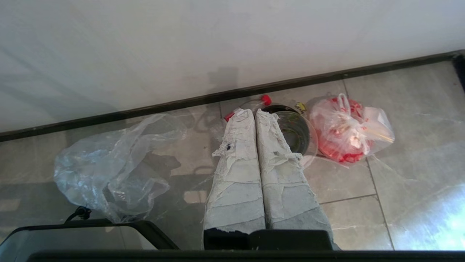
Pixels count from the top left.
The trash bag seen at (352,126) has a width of 19 centimetres.
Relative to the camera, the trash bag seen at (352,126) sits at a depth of 61 centimetres.
